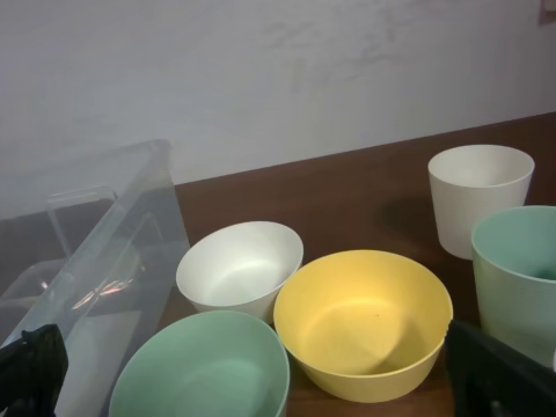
the yellow bowl at x=363, y=307 left/right of gripper	right
the white bowl at x=238, y=266 left/right of gripper	left
the container at x=546, y=248 left/right of gripper	right
the green bowl at x=209, y=371 left/right of gripper	left
the green bowl at x=209, y=371 vertical displacement from TCP boresight, wrist camera	down 17 cm
